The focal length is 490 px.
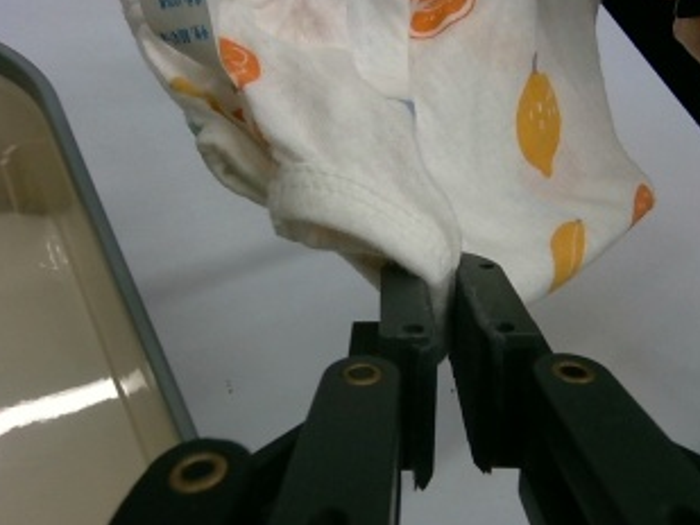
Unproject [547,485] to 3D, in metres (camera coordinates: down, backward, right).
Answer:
(0.031, -0.066, 0.027)

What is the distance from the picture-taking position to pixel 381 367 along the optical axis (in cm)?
7.0

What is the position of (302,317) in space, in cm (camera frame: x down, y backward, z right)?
(3.0, -27.0, -2.5)

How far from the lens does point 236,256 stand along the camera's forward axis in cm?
27.4

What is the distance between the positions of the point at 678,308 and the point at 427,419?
0.41 m

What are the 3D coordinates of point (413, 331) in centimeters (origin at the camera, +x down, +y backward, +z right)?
(1.1, -7.9, 1.0)

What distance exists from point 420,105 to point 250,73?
53 millimetres

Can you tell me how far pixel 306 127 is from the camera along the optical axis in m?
0.09

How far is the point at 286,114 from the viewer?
3.53 inches

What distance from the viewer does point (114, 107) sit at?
0.29 metres

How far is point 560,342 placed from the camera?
0.32 metres

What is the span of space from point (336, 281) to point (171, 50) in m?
0.20

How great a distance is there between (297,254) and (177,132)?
101mm

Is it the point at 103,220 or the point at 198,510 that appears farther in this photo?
the point at 103,220

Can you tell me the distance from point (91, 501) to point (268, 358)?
3.60 inches

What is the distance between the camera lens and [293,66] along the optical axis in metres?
0.09

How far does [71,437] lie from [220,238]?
0.378 ft

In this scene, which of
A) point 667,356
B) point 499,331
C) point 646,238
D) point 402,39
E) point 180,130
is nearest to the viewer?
point 499,331

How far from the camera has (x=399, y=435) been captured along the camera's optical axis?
0.208ft

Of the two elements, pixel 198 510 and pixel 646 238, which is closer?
pixel 198 510

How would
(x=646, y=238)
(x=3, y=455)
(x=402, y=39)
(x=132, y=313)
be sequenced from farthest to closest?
1. (x=646, y=238)
2. (x=3, y=455)
3. (x=132, y=313)
4. (x=402, y=39)

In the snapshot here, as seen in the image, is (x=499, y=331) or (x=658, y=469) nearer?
(x=658, y=469)

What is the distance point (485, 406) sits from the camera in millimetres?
75
